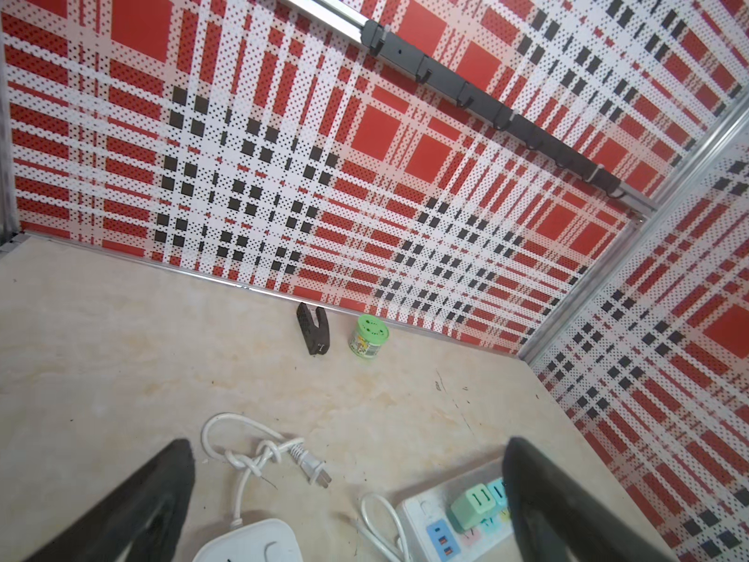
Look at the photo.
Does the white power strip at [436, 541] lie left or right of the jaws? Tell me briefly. For the white power strip at [436, 541], it's right.
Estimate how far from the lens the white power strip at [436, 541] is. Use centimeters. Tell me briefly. The white power strip at [436, 541] sits about 36 centimeters away.
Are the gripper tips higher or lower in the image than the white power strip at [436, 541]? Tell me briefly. In the image, the gripper tips appear higher than the white power strip at [436, 541].
